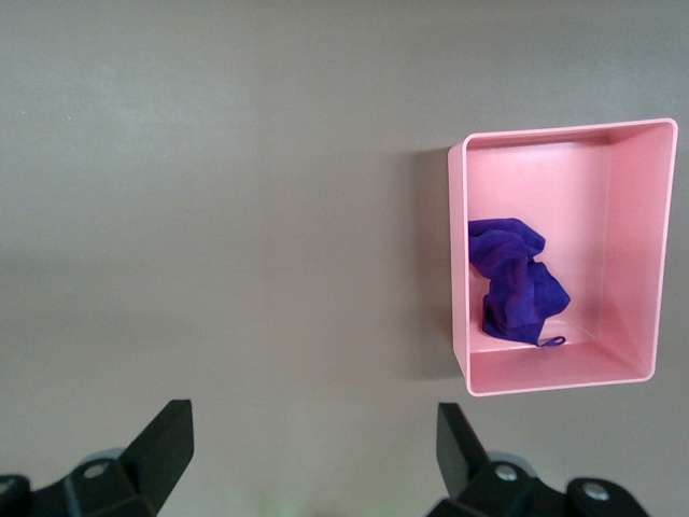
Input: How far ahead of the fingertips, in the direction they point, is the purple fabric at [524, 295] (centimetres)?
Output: approximately 36.1 centimetres
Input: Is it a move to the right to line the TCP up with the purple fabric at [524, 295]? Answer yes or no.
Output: yes
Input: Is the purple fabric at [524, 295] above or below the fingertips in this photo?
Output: above
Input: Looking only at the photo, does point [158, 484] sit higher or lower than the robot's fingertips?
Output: lower
